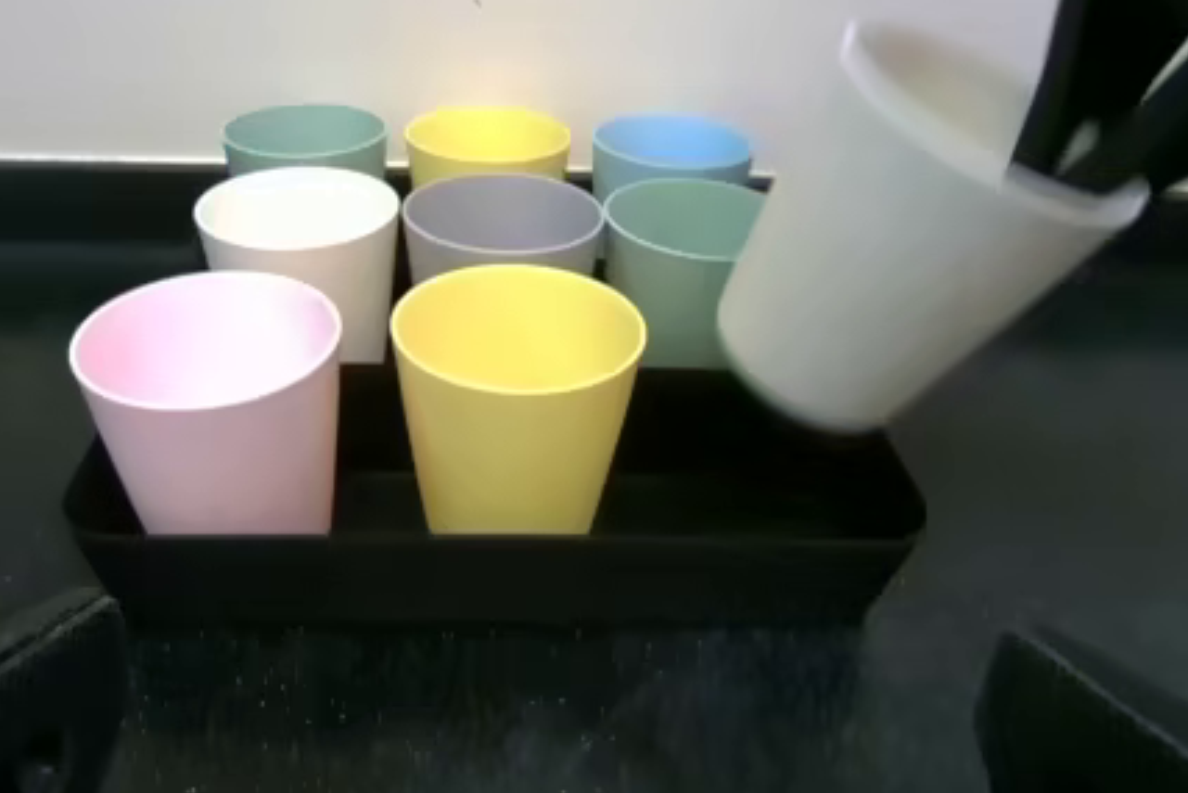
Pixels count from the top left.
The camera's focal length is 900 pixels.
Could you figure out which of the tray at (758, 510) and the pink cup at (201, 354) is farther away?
Looks like the tray.
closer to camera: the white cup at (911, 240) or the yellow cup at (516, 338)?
The white cup, by the look of it.
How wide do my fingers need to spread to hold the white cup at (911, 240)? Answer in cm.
Around 6.1 cm, I'd say.
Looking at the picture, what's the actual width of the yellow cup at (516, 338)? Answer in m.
That'd be about 0.065 m.
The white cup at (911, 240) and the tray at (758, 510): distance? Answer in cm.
I get 17.1 cm.
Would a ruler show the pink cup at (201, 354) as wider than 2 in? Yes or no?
Yes
